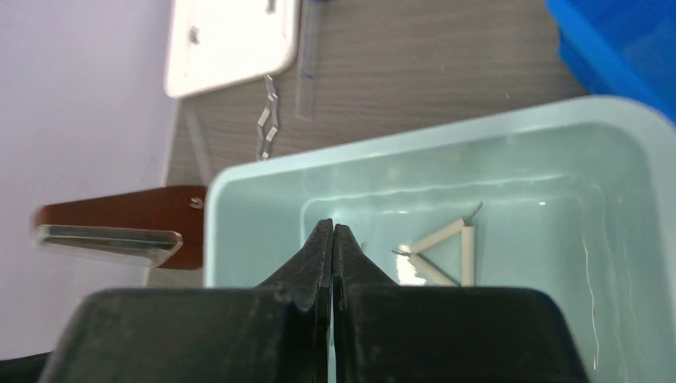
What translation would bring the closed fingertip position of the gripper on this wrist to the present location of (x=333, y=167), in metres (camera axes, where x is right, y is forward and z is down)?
(-0.001, 0.080, -0.034)

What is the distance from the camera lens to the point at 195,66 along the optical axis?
0.570 meters

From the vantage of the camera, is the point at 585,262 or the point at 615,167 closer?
the point at 615,167

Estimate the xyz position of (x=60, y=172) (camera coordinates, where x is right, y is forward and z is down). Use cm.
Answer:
(-44.2, 54.0, -3.1)

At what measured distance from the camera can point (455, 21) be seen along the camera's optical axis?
0.333 m

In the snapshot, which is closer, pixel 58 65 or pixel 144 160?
pixel 58 65

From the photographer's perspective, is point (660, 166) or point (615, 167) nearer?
point (660, 166)

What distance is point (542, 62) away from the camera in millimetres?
288

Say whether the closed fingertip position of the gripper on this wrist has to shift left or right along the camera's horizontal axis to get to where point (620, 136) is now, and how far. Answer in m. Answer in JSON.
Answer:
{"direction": "right", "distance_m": 0.121}

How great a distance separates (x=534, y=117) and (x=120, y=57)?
656mm

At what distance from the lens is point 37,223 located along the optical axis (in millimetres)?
360

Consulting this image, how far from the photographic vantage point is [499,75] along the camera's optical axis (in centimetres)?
30.6

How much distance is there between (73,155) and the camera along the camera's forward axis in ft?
1.805

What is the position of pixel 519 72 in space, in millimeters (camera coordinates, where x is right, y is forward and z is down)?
(156, 297, -105)

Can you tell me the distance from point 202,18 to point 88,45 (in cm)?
18.2

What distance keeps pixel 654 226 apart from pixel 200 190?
49.5 cm

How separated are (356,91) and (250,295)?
0.380m

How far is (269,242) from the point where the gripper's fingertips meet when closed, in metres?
0.186

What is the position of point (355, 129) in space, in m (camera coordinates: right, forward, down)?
(0.017, 0.387, -0.071)

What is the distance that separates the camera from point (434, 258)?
1.038ft

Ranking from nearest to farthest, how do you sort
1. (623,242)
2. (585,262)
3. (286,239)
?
(623,242)
(585,262)
(286,239)

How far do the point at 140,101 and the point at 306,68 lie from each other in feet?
1.201

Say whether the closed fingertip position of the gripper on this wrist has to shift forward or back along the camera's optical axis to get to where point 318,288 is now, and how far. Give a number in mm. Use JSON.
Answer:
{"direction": "back", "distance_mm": 71}

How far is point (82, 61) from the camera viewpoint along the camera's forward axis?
0.538 metres

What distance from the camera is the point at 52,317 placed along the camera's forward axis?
0.568 meters

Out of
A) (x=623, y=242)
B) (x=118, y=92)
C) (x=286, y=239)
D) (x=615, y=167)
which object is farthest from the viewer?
(x=118, y=92)

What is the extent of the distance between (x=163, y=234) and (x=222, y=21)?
0.342 metres
